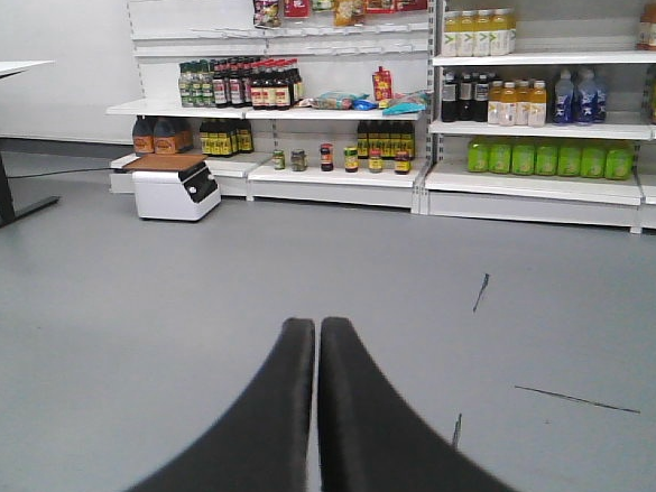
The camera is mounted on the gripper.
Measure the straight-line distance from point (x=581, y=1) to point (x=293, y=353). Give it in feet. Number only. 9.0
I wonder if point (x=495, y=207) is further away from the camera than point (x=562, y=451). Yes
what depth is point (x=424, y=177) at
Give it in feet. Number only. 8.8
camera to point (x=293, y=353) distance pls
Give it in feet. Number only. 0.3
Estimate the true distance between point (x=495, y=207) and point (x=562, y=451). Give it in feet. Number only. 4.5
